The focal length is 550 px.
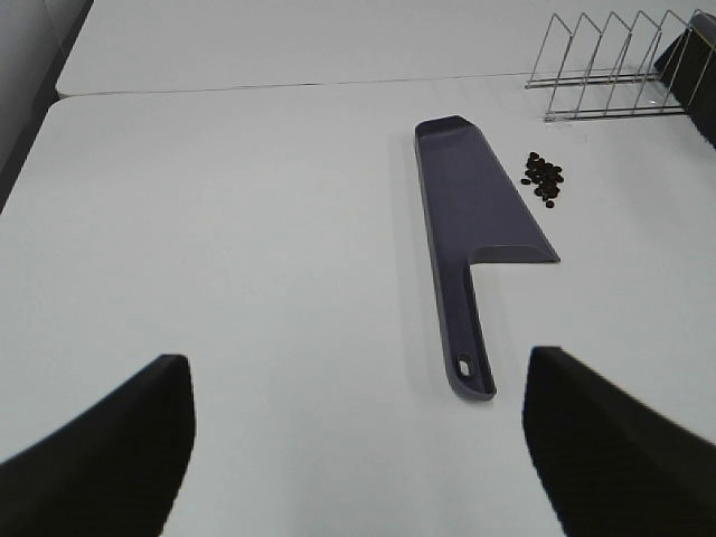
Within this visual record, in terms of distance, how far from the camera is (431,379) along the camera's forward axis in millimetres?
356

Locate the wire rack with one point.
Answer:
(604, 105)

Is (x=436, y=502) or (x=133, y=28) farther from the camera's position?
(x=133, y=28)

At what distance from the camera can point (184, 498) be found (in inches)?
12.03

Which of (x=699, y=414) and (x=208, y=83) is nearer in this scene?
(x=699, y=414)

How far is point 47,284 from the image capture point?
399 millimetres

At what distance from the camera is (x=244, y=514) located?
0.301 m

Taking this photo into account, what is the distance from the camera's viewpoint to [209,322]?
381mm

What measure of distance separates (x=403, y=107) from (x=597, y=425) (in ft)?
1.577

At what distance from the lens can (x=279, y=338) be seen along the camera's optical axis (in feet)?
1.227

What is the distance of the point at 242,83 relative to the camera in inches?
22.23

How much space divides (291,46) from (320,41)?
0.033 metres

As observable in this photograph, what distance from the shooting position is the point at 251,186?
46.9 centimetres

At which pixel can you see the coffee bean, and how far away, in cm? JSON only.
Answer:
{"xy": [544, 178], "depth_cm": 47.5}

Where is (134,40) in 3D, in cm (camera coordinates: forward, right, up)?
(61.4, -24.4, 22.4)

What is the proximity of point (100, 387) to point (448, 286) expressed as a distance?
0.235 metres

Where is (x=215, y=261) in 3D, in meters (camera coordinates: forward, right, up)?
(0.416, -0.106, -0.013)

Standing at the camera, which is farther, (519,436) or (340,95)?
(340,95)

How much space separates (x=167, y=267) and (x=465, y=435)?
0.790 ft

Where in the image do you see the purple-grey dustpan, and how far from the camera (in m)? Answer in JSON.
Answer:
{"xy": [470, 197], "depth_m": 0.449}
